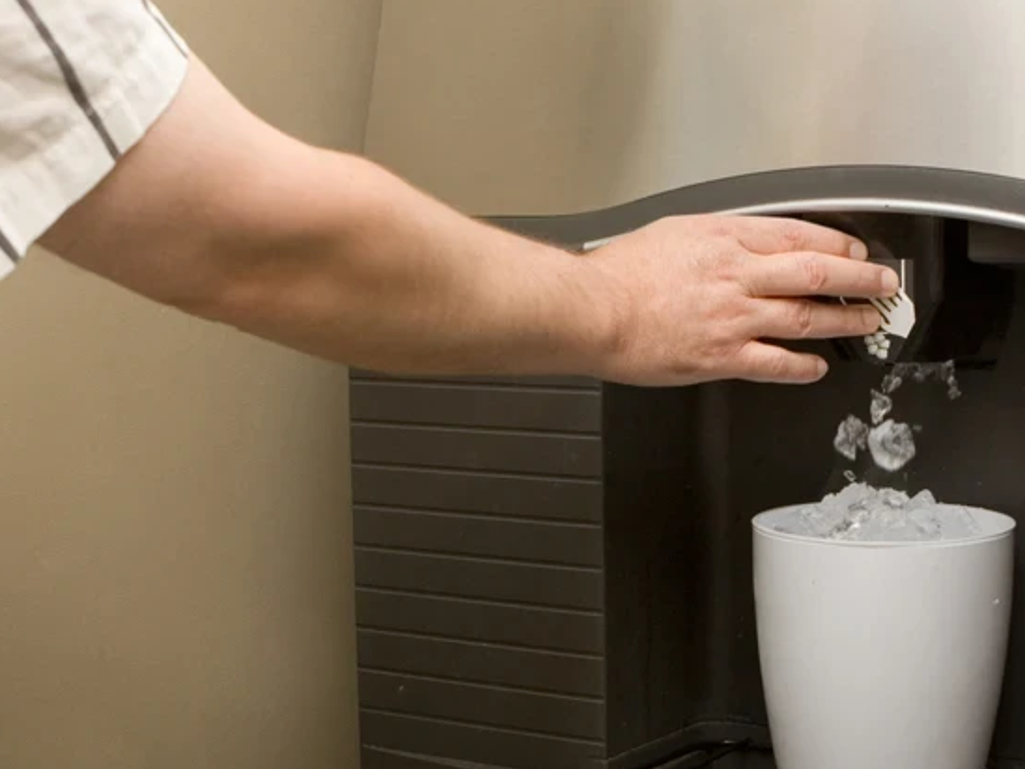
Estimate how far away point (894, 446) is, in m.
0.99
